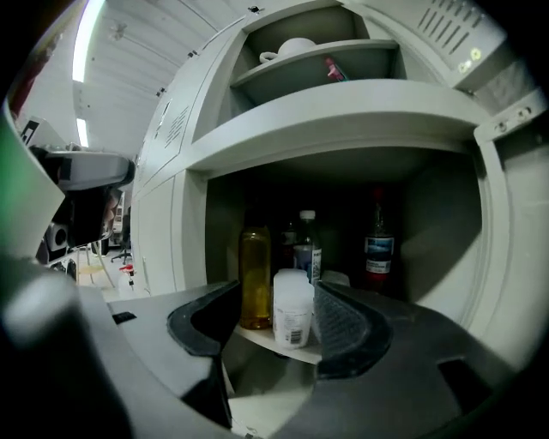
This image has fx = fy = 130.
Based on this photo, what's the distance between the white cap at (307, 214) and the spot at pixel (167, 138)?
~0.303 m.

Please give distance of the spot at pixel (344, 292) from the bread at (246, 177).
No bread visible.

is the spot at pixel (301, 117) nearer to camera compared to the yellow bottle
Yes.

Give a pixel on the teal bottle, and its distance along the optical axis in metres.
Can't see any teal bottle.

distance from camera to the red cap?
~0.228 m.

